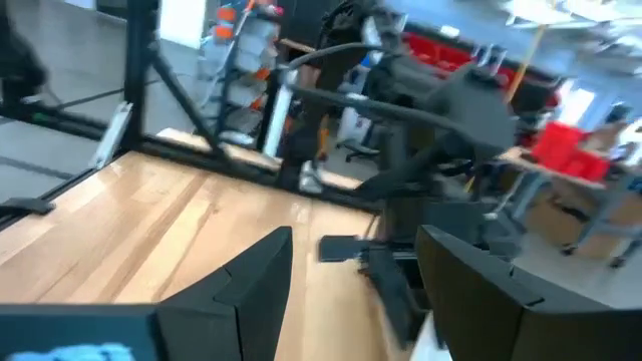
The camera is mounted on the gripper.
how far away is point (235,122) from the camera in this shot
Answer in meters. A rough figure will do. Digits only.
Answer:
2.61
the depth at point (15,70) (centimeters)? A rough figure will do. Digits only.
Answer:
61
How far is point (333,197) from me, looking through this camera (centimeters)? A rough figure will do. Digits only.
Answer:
74
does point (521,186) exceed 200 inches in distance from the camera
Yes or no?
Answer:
no
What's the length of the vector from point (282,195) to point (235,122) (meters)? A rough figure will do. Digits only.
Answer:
2.06
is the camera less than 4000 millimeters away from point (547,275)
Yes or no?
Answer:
yes
